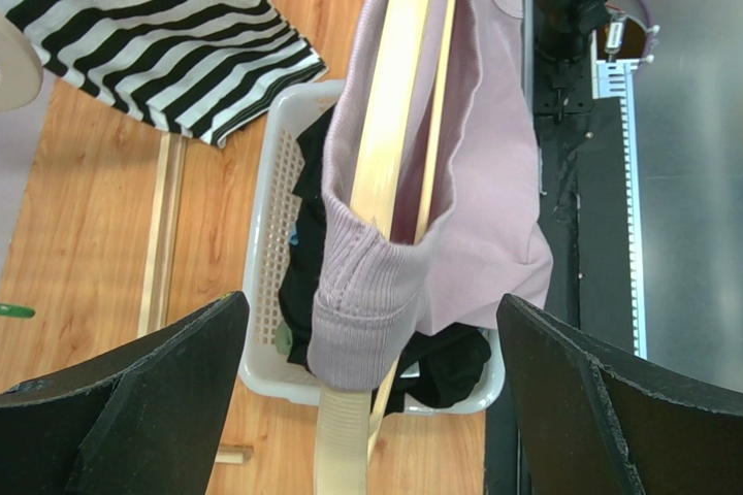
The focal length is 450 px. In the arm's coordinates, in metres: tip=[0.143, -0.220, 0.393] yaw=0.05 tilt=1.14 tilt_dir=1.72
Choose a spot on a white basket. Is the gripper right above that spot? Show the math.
White basket: pixel (275, 378)
Going straight down, the gripper lands at: (372, 306)
Offset right in the picture ≈ -0.163 m
Offset up in the picture ≈ -0.034 m
Picture right, in the arm's axes = (cos(yaw), sin(yaw)) = (cos(0.05), sin(0.05)) = (0.999, 0.050)
Picture up, in the arm's axes = (-sin(yaw), cos(yaw)) = (-0.050, 0.999)
Move = offset right × picture right + offset up × picture up = -0.163 × (0.999, 0.050) + (-0.034) × (-0.050, 0.999) = (-0.161, -0.042) m
Goal = tip + move = (0.143, -0.220) + (-0.161, -0.042) = (-0.018, -0.262) m
Length of the move = √((-0.161)² + (-0.042)²) = 0.166 m
Lined up (within 0.02 m)? 0.166 ≥ 0.02, so no
